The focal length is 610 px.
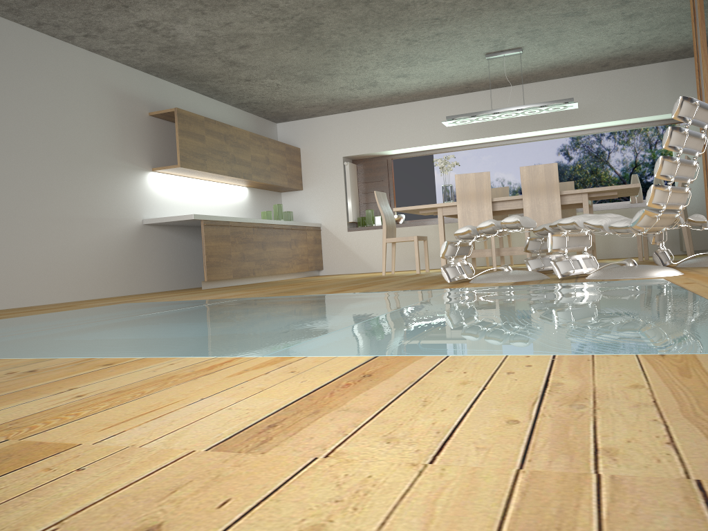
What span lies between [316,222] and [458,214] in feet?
11.7

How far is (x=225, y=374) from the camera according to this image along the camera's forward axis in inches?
49.4

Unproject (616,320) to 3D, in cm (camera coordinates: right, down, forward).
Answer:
(72, 20, 169)

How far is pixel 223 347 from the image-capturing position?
1.68 metres

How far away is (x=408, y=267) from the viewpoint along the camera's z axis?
8976 millimetres

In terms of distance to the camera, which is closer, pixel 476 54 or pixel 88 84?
pixel 88 84

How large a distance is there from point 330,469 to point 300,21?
5564 mm

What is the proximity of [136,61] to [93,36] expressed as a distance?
2.48 ft

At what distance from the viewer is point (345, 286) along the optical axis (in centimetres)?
499

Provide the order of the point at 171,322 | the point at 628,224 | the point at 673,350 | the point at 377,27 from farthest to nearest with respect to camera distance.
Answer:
the point at 377,27 → the point at 628,224 → the point at 171,322 → the point at 673,350

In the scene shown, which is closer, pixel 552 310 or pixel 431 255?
pixel 552 310

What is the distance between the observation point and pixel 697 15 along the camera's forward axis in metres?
5.10

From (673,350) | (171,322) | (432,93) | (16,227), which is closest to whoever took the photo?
(673,350)

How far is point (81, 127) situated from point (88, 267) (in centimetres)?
135

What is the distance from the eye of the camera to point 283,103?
854cm

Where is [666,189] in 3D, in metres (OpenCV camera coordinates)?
(1.74, -0.32, 3.41)

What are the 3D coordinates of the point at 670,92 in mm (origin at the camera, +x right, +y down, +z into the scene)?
(3996, -1956, 7743)

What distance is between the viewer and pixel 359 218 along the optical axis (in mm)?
9373

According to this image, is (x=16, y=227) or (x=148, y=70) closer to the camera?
(x=16, y=227)

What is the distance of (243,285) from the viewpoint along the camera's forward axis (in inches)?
273

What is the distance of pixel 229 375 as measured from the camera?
1.23 m

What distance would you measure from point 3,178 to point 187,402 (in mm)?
4907

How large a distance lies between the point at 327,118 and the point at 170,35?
384cm
